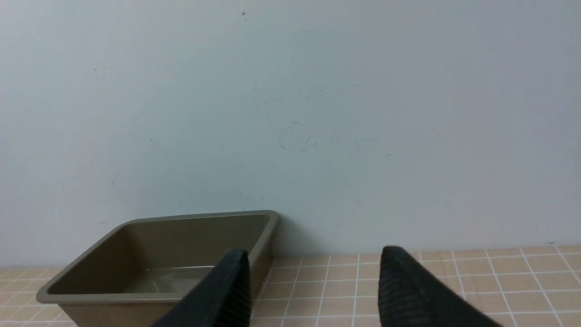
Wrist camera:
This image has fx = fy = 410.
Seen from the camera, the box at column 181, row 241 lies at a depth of 72.1 cm.
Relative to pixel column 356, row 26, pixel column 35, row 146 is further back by 18.8 cm.
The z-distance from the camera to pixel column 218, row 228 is 69.9 cm.
